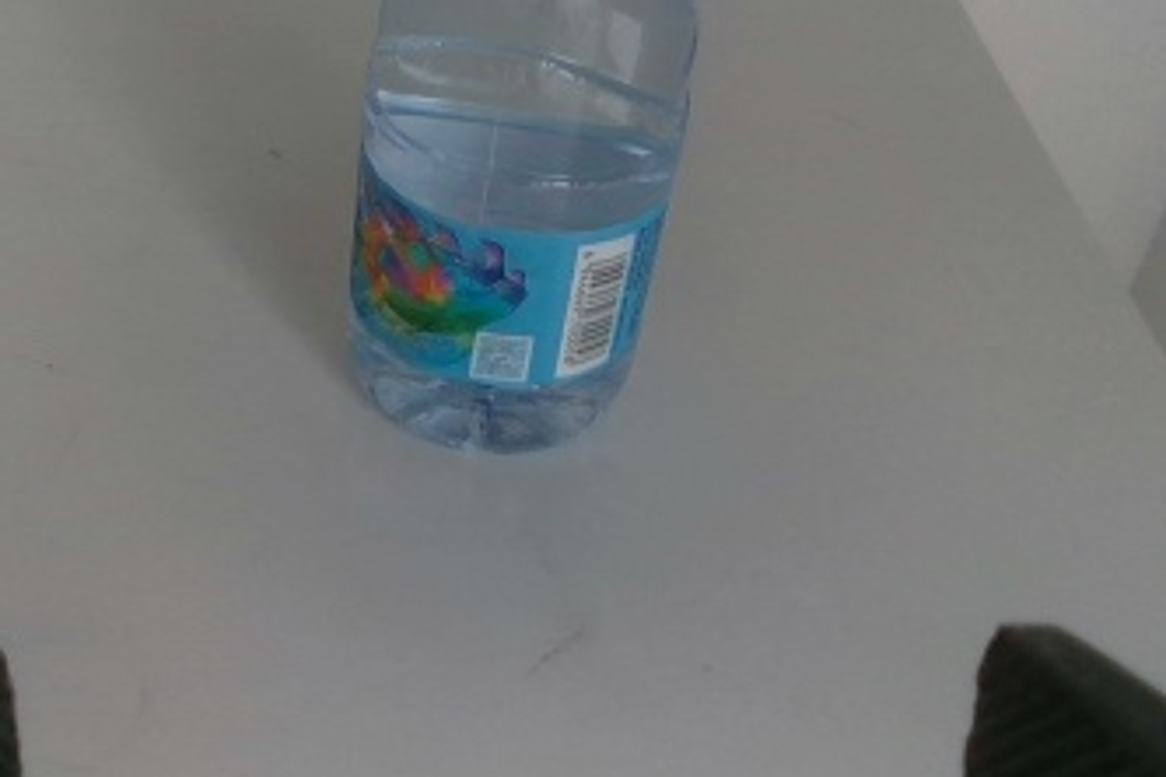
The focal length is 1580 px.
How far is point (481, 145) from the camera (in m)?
0.301
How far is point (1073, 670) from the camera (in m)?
0.105
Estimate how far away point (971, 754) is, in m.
0.117
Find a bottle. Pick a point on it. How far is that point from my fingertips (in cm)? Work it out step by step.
Where the fingertips would meet: at (504, 727), depth ≈ 11.9 cm
Bottle: at (537, 15), depth ≈ 28.6 cm
Ahead = object depth - fingertip depth = 28.6 - 11.9 = 16.7 cm
Right of the fingertips ≈ 1.5 cm
Down from the fingertips ≈ -8.4 cm
Distance = √(ahead² + right² + down²) = √(16.7² + 1.5² + (-8.4)²) = 18.8 cm
